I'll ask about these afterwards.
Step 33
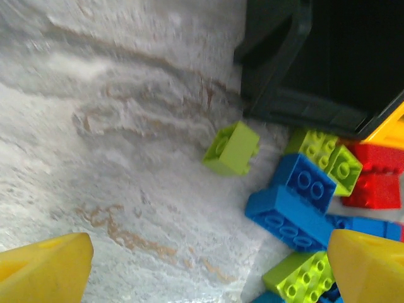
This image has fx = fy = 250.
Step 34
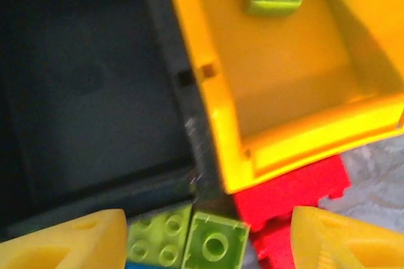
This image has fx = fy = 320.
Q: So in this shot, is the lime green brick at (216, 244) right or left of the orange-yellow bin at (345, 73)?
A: Left
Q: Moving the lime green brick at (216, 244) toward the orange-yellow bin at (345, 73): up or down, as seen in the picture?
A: Up
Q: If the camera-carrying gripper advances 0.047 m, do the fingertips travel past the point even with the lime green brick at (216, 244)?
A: No
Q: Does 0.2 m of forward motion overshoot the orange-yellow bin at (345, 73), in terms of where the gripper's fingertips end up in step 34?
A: Yes
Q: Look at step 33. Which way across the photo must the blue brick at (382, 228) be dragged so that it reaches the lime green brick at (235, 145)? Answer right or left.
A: Left
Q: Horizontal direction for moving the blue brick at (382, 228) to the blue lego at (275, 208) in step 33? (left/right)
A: Left
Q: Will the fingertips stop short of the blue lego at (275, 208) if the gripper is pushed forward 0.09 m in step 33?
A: No
